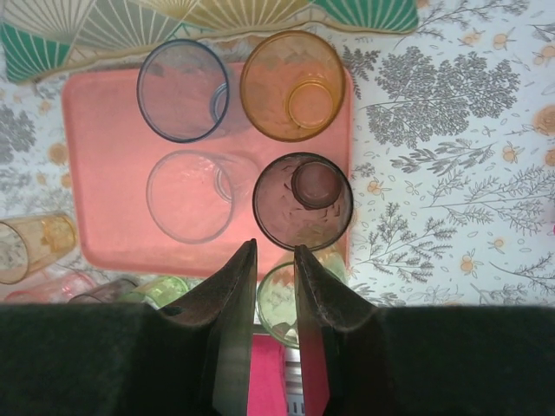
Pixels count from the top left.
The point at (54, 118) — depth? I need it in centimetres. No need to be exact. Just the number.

47

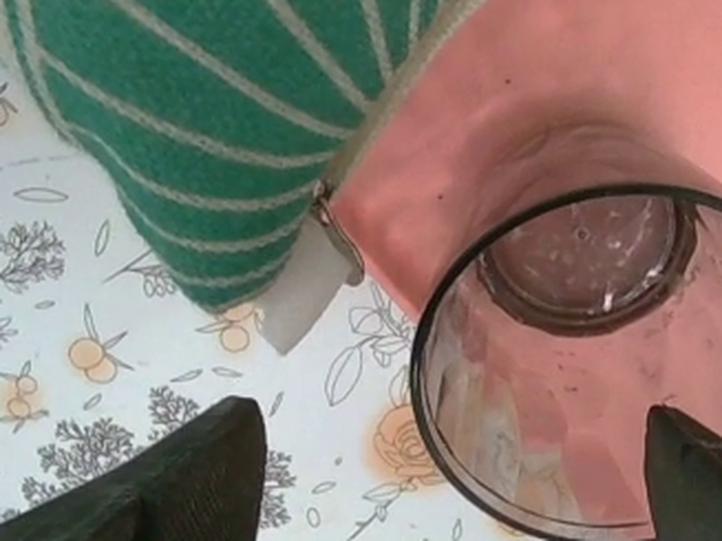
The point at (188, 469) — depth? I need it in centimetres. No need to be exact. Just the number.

11

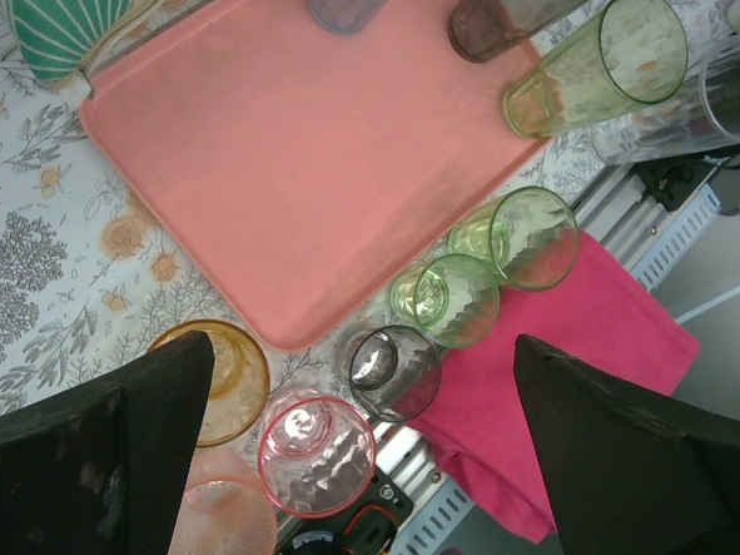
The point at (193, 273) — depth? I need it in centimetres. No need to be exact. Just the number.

40

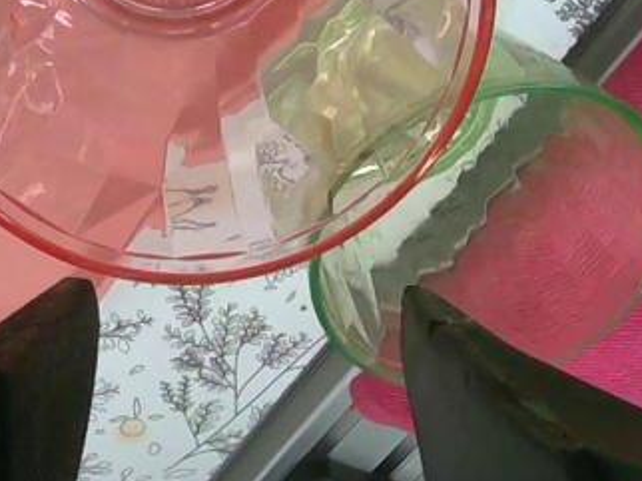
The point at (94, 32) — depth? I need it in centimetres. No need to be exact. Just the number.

19

